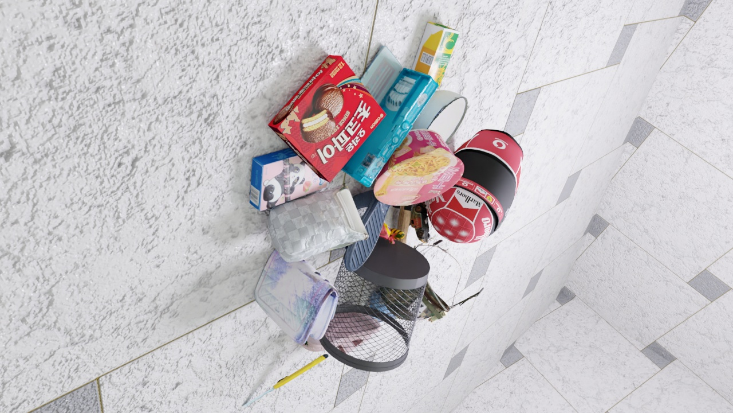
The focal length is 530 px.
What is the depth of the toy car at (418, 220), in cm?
132.2
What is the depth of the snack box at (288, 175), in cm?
89.5
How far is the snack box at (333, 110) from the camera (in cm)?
85.3
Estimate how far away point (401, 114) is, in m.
0.90
